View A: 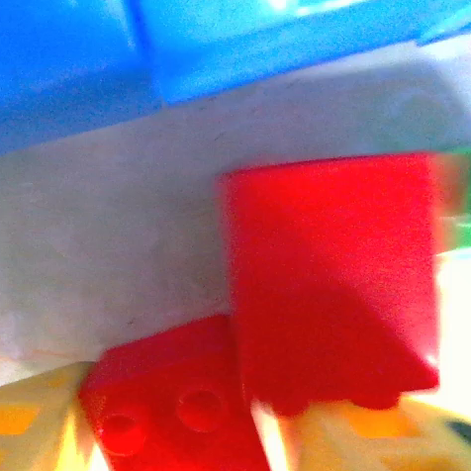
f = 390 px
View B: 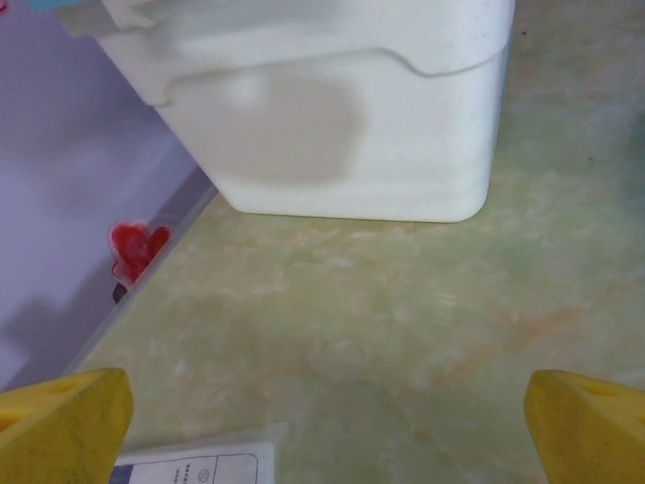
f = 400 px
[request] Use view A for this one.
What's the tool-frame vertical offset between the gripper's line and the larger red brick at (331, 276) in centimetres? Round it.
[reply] up: 4 centimetres
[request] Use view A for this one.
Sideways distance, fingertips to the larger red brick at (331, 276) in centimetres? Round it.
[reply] right: 2 centimetres
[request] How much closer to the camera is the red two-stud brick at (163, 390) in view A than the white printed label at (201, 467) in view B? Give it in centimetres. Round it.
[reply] 10 centimetres
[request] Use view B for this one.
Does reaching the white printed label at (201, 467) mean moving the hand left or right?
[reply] left
